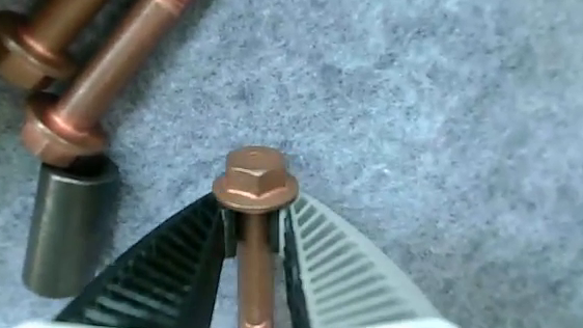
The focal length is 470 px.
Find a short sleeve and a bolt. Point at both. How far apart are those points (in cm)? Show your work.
Short sleeve: at (67, 226), depth ≈ 10.7 cm
Bolt: at (255, 293), depth ≈ 11.8 cm
Gap in the image plane ≈ 4.7 cm
Depth gap = 11.8 − 10.7 = 1.1 cm
Distance = √(gap in the image plane² + depth gap²) = √(4.7² + 1.1²) = 4.8 cm
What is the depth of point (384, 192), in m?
0.117
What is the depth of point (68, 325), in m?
0.076
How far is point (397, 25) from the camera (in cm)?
10.5
